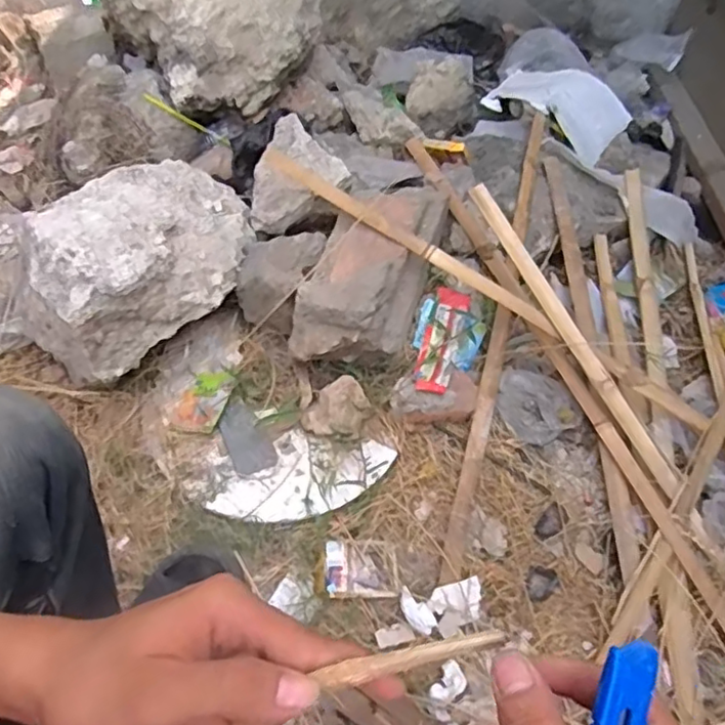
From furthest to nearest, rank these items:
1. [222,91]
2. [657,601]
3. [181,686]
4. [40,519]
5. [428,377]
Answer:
1. [222,91]
2. [428,377]
3. [657,601]
4. [40,519]
5. [181,686]

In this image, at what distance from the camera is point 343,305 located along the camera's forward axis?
2.785 feet

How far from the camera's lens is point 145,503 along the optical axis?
83.9cm

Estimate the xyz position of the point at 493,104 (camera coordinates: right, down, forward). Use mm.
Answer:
(266, -523, 1276)

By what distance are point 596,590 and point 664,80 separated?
43.56 inches

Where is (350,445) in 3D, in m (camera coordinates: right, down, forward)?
(-0.016, 0.117, 0.893)

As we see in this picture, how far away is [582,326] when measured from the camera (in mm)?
1004

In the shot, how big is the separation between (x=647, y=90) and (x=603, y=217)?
0.458 m

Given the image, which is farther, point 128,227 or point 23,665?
point 128,227

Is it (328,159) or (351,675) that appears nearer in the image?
(351,675)

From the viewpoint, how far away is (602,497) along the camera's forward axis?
882mm

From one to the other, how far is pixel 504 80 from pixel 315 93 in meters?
0.422

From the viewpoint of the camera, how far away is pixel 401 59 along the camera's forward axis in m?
1.321

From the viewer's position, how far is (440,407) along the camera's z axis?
910 millimetres

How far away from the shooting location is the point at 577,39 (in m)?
1.455

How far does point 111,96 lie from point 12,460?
2.993 feet

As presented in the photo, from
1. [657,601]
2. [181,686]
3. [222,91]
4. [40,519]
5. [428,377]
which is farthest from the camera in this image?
[222,91]

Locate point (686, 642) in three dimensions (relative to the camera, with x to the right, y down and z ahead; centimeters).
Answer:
(39.1, 33.7, 75.9)

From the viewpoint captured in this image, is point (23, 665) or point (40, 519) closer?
point (23, 665)

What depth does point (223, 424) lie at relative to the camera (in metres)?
0.905

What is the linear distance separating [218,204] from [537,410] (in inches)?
22.88

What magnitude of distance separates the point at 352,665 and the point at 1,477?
0.232 metres

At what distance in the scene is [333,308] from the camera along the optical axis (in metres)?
0.855
